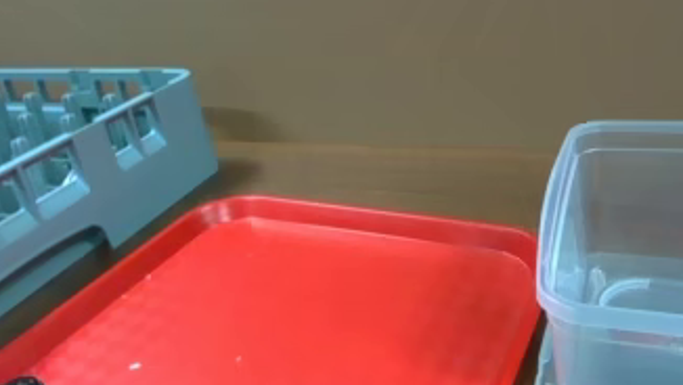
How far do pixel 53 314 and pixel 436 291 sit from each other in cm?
24.9

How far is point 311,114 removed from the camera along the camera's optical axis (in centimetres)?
68.5

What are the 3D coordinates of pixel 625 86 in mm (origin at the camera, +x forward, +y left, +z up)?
(551, -238, 88)

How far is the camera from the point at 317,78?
664 millimetres

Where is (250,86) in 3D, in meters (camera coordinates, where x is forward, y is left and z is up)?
(0.698, 0.092, 0.109)

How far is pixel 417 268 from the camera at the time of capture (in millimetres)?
462

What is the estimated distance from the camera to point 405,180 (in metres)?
0.590

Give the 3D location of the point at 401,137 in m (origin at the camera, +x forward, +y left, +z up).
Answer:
(0.658, -0.059, 0.054)

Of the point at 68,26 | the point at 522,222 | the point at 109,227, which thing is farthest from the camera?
the point at 68,26

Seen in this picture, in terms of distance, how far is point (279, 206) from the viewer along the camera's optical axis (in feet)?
1.831

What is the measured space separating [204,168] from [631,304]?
386 mm

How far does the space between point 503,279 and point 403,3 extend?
279mm

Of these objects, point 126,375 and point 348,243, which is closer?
point 126,375

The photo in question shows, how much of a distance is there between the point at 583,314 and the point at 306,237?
0.300 meters

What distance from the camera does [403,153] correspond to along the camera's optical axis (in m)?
0.641

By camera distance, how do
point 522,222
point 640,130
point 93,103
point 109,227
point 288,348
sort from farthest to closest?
point 93,103, point 109,227, point 522,222, point 288,348, point 640,130

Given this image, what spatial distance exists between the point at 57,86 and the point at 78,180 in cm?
24.0

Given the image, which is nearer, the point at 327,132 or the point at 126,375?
the point at 126,375

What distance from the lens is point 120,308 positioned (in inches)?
18.62

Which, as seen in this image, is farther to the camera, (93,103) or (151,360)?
(93,103)

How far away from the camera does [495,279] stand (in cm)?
43.8

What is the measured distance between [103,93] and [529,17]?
41.0cm

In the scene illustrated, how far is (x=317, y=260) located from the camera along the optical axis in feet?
1.608
